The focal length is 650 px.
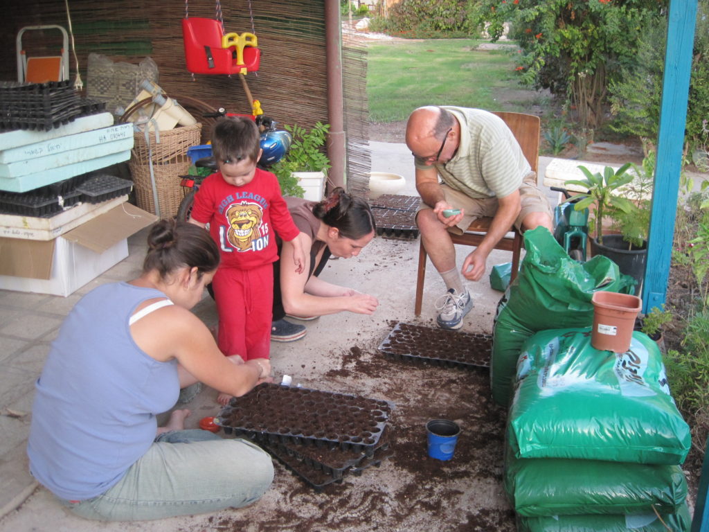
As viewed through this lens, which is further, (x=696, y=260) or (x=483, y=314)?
(x=483, y=314)

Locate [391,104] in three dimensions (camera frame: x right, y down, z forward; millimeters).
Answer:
(621, -2698, 10859)

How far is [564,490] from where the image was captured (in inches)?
81.4

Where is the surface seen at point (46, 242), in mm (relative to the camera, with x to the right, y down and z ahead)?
(-1841, -143, 3867)

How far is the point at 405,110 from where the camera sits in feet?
34.0

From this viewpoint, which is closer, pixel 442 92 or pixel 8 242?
pixel 8 242

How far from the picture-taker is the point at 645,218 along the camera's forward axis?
12.4 ft

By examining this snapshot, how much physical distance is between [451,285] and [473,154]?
791 millimetres

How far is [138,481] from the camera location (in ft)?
7.20

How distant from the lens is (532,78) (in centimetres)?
845

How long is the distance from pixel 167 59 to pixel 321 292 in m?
3.18

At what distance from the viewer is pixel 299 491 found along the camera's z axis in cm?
248

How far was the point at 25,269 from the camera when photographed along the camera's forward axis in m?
3.94

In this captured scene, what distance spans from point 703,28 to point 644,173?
3.75 meters

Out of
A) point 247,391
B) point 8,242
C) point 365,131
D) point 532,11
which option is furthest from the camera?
point 532,11

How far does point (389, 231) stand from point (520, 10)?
14.4ft

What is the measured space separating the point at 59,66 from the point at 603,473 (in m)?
5.41

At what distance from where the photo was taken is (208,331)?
215 cm

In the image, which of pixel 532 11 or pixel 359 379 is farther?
pixel 532 11

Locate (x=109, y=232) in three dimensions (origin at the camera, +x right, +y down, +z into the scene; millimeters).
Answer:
(-1560, -213, 4117)

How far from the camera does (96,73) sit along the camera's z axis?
18.4 feet

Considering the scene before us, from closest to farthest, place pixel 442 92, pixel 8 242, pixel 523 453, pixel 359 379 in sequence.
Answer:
pixel 523 453, pixel 359 379, pixel 8 242, pixel 442 92

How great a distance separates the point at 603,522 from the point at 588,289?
910mm
